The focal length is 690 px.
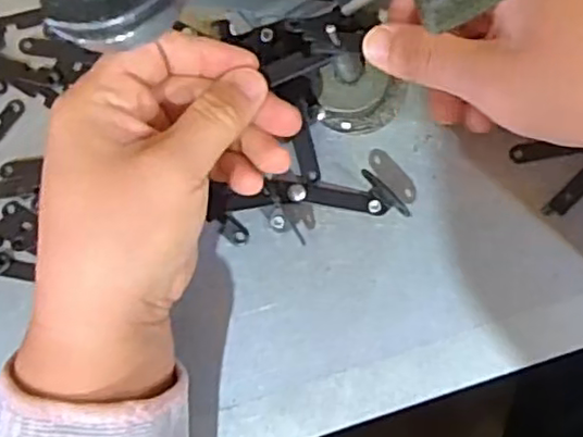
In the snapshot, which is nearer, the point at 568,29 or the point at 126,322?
the point at 568,29

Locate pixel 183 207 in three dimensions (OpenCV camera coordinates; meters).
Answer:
(-0.037, -0.004, 0.254)

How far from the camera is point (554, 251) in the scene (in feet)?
0.990

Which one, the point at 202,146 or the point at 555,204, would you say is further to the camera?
the point at 555,204

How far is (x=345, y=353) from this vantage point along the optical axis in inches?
12.59

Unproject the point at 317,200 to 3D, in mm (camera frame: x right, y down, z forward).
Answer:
(13, -8, 321)

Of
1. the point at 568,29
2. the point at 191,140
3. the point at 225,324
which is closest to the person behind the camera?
the point at 568,29

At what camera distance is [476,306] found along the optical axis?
30.9 cm

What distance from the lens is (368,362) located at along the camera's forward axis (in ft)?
1.043

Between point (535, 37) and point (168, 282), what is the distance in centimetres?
16.5

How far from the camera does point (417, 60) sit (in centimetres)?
24.6

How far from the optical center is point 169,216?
0.250 metres

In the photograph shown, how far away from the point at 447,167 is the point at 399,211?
0.030 m

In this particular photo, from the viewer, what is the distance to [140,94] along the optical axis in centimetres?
27.5

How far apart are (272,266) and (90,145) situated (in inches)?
4.23

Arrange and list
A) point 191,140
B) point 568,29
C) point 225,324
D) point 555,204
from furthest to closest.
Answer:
point 225,324 → point 555,204 → point 191,140 → point 568,29

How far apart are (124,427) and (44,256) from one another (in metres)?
0.068

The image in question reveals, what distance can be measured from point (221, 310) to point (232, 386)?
3.5cm

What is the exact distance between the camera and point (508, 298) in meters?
0.306

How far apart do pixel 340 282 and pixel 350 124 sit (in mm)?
75

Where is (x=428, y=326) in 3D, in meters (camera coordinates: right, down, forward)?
(0.063, 0.050, 0.314)

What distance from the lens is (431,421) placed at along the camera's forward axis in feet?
2.013

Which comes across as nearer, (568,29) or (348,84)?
(568,29)
